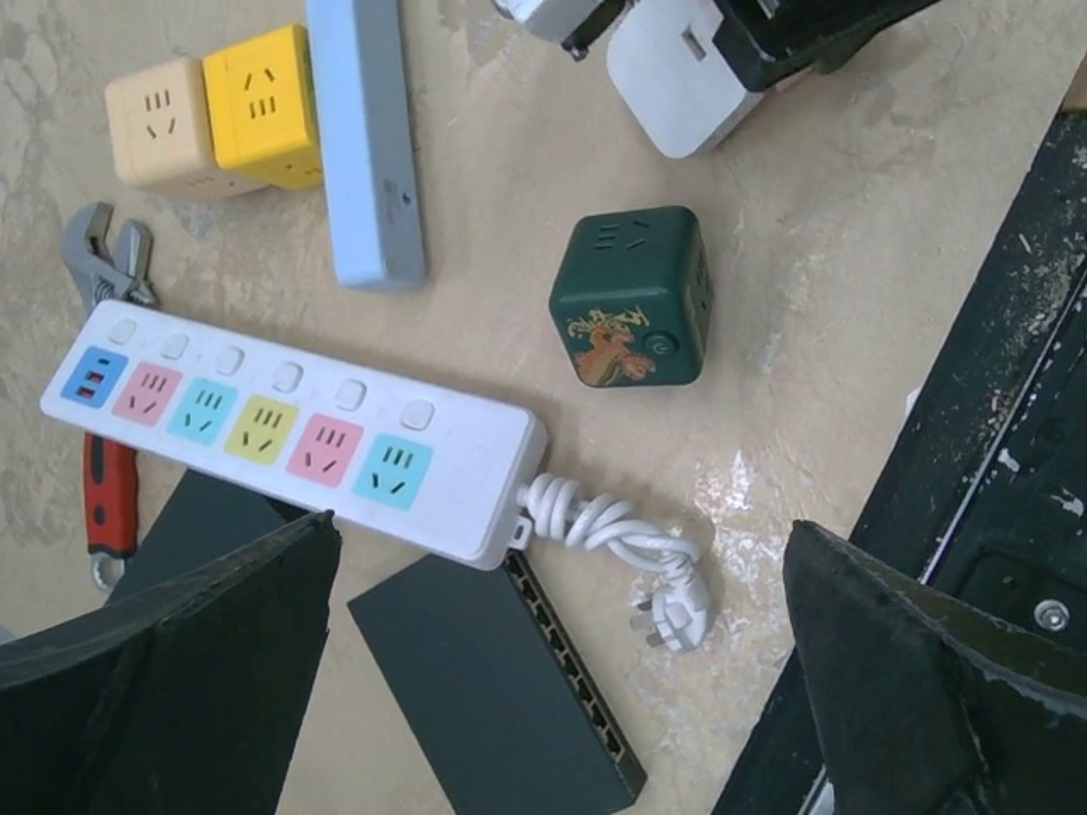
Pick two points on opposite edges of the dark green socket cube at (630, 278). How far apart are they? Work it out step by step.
True size ≈ 7.3 cm
Opposite edges: (628, 212), (634, 383)
Size in pixels = √((634 − 628)² + (383 − 212)²) = 171 px
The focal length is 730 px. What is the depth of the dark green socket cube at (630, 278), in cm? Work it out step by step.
Depth = focal length × true size / size in pixels = 730 × 7.3 / 171 = 31.2 cm
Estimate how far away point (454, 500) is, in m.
0.347
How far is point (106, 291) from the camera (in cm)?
46.1
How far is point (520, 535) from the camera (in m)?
0.363
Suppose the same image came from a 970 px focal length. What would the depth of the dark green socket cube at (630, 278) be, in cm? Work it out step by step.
Depth = focal length × true size / size in pixels = 970 × 7.3 / 171 = 41.4 cm
